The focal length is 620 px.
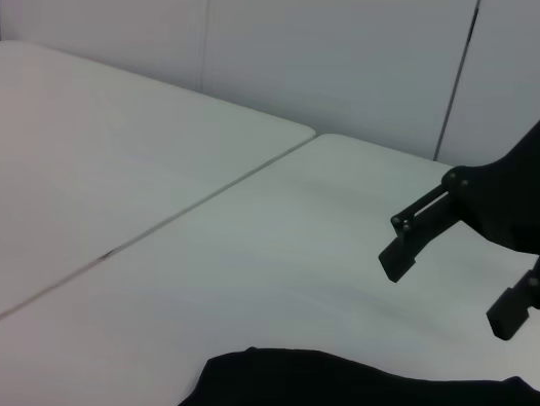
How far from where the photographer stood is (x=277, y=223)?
1.963ft

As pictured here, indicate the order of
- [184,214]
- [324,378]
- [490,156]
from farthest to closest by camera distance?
[490,156] > [184,214] > [324,378]

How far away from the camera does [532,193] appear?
1.151ft

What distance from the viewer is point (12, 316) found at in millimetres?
413

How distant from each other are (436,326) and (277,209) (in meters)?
0.209

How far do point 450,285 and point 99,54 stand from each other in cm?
71.2

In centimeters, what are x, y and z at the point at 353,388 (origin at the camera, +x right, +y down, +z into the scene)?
(5.2, 11.5, 38.9)

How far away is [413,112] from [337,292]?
41.6 cm

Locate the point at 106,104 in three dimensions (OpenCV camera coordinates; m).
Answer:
(-0.217, -0.131, 0.839)

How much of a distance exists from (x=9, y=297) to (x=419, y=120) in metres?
0.588

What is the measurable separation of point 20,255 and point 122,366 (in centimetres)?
14.7

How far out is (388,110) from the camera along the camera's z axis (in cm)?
85.7

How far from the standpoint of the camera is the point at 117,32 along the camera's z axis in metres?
0.987

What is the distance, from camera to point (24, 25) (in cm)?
105.5

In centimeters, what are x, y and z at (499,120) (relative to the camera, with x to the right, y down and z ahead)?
(29.3, -10.5, 80.2)

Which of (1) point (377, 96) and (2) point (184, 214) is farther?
(1) point (377, 96)

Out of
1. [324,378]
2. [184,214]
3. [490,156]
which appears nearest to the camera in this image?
[324,378]

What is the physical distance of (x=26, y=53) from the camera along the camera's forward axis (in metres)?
1.001

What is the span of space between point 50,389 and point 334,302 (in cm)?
21.8

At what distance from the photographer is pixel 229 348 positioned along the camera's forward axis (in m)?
0.419

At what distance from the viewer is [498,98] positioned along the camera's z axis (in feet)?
2.603

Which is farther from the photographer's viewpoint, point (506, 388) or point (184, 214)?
point (184, 214)

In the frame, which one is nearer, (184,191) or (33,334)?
(33,334)
